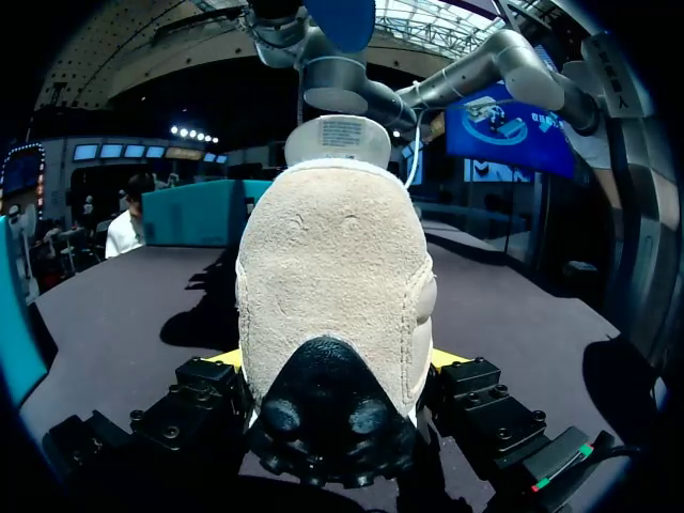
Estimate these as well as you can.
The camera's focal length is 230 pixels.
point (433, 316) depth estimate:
0.21 meters
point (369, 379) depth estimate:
0.06 meters
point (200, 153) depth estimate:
4.38 meters
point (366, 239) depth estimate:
0.08 meters
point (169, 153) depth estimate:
3.91 meters
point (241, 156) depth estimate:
4.62 meters
